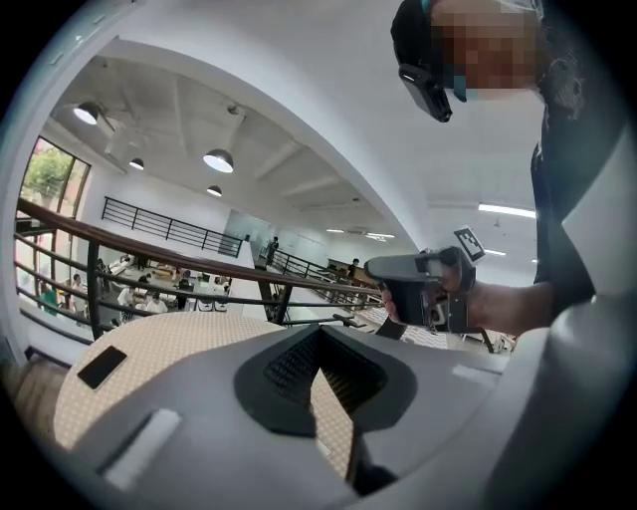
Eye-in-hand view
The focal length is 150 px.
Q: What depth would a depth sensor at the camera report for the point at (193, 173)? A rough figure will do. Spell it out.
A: Four hundred fifty-four centimetres.
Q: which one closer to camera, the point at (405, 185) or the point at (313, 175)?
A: The point at (405, 185).
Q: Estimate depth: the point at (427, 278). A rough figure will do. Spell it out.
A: Sixteen centimetres.
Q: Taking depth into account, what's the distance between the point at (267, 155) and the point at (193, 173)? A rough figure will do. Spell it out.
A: Three hundred thirty-nine centimetres.
